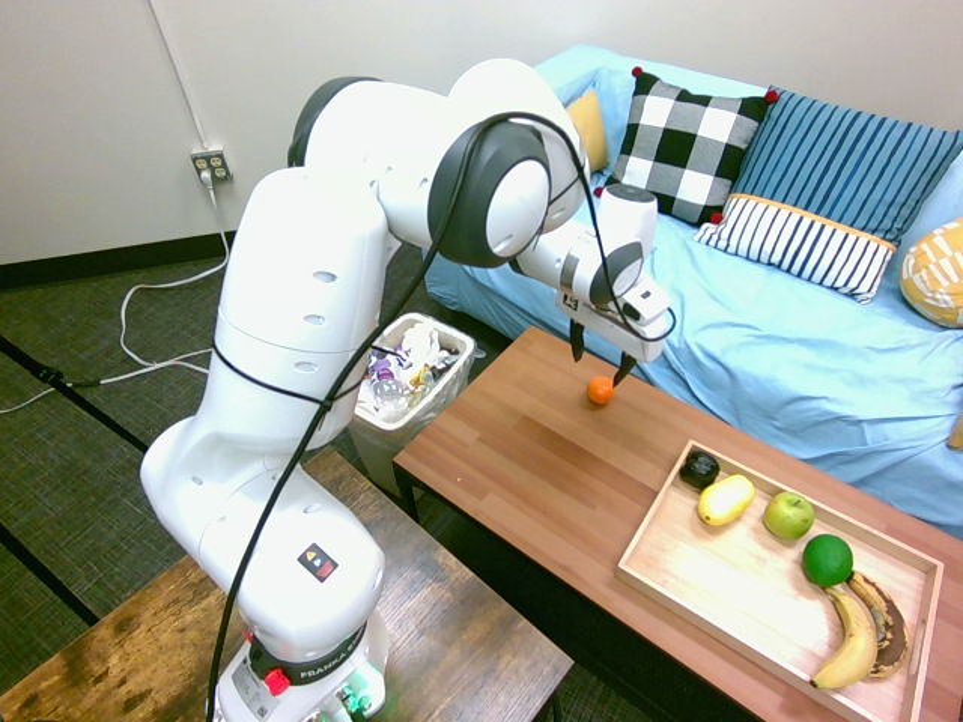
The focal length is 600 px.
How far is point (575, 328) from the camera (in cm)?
102.9
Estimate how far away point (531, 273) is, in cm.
83.7
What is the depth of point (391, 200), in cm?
43.9
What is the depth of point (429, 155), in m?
0.411
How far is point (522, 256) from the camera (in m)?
0.823
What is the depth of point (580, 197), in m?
0.593
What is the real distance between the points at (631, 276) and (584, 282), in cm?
7.3
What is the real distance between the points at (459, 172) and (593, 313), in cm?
60.0
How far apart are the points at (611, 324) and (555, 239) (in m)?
0.209
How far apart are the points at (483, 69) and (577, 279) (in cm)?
33.9
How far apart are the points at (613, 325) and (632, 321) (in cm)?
5.4
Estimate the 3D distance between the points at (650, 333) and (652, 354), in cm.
4.2
